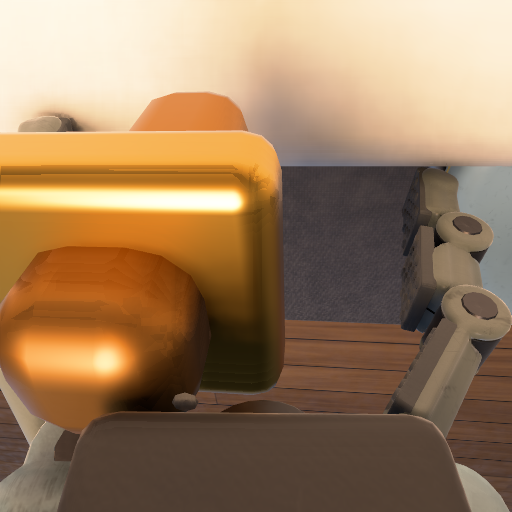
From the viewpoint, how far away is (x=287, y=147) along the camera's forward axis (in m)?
0.127

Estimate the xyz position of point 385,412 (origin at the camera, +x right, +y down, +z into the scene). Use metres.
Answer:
(0.026, 0.031, 0.085)

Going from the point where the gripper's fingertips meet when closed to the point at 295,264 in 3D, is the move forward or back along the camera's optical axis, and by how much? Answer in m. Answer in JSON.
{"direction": "forward", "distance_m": 0.973}

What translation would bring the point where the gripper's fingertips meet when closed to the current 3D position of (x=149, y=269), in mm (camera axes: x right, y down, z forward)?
(-6, 25, -103)

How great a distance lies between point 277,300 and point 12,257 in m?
0.028

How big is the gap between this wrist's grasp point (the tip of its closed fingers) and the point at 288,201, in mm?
859

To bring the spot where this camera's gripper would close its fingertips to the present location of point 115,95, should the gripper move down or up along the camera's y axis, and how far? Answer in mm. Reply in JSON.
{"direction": "up", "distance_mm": 21}

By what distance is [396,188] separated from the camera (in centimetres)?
94.3

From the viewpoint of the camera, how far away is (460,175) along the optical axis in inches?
26.15

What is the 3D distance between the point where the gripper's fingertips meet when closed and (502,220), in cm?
67.6

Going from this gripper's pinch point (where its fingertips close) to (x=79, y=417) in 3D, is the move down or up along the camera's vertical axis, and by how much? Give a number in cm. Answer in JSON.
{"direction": "down", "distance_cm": 3.9}

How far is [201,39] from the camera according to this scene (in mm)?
109

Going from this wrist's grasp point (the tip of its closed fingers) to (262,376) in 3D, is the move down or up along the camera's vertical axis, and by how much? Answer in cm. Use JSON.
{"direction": "down", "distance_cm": 3.9}

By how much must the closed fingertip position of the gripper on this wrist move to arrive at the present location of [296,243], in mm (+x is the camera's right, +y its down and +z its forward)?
(104, -8, 928)

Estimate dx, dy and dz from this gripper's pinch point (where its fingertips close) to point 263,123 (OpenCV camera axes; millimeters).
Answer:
(6, -14, -22)

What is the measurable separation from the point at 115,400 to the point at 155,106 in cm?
5.0

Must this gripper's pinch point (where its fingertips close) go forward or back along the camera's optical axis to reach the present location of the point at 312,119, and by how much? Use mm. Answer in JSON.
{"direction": "back", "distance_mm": 25}

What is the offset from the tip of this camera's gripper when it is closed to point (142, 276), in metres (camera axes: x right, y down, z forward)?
(-0.007, 0.025, -0.104)

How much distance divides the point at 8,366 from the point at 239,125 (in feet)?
0.163

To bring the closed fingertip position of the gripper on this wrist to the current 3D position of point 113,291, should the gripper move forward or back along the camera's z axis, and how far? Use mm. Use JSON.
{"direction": "back", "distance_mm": 105}
